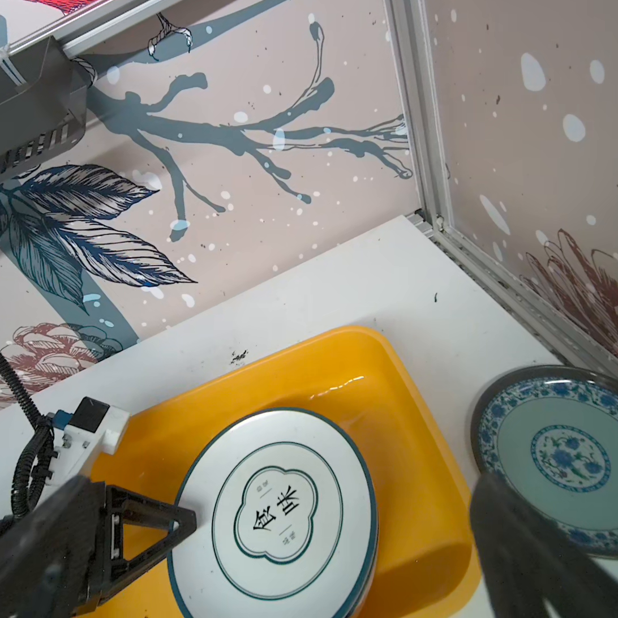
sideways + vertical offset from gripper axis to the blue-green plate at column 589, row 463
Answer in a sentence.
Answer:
Move 252 millimeters right and 181 millimeters down.
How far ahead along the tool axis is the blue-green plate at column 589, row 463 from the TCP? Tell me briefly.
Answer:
Around 157 millimeters forward.
